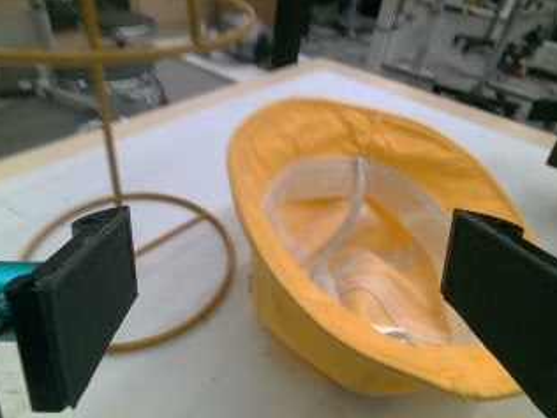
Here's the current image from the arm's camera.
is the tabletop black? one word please no
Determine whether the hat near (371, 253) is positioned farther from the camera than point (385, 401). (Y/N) Y
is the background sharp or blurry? a bit blurry
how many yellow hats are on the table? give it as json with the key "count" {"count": 1}
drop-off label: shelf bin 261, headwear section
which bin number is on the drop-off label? the label says bin 261.
